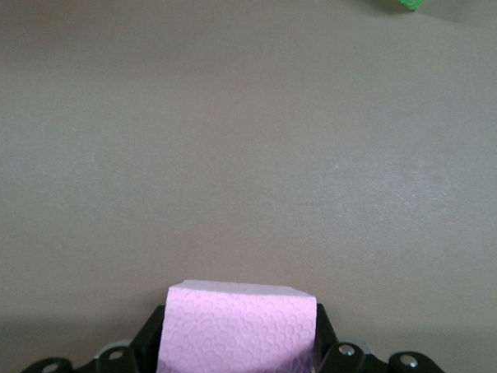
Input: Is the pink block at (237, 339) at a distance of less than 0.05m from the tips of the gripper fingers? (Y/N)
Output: Y
